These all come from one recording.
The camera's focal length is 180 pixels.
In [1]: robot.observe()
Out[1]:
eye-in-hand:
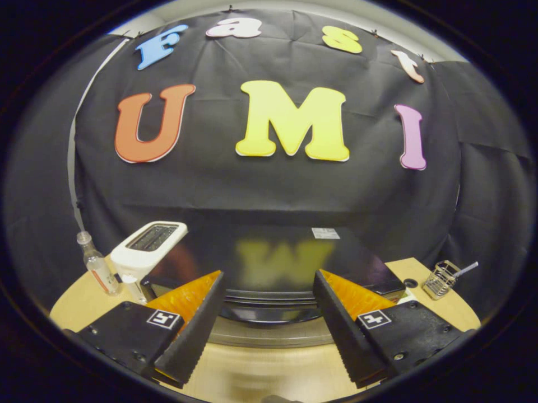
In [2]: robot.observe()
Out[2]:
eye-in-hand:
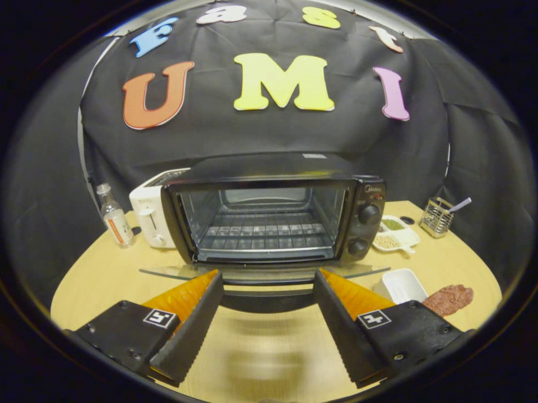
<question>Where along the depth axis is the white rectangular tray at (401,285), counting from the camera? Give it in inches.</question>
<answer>It's about 8.6 in away.</answer>
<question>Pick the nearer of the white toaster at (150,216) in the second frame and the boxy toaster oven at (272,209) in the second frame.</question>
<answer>The white toaster, I think.</answer>
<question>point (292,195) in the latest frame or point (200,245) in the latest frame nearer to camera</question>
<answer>Point (200,245) in the latest frame is closer.</answer>
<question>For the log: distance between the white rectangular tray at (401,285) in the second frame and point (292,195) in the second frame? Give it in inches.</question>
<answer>Around 14.9 in.</answer>
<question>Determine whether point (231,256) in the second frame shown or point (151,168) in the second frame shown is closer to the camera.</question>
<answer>Point (231,256) in the second frame shown, I think.</answer>
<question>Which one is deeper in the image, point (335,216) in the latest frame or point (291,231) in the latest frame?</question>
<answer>point (291,231) in the latest frame</answer>
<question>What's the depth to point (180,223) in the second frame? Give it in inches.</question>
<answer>Somewhere near 10.6 in.</answer>
